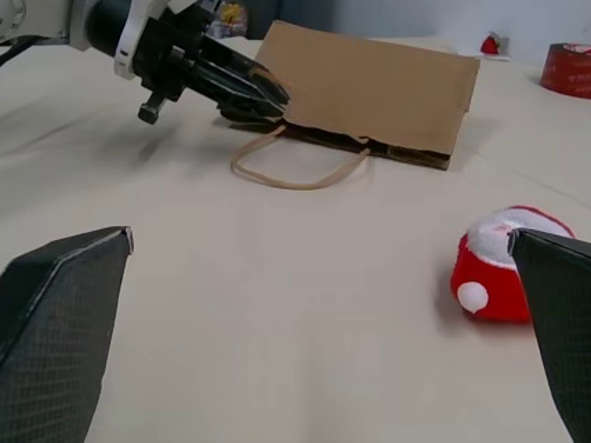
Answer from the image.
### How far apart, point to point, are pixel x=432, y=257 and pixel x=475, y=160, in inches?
6.8

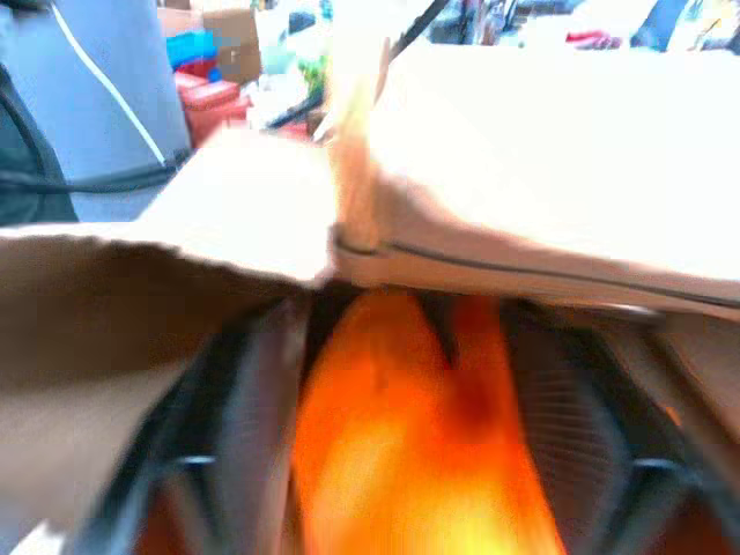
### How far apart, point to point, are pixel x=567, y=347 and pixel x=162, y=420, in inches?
2.6

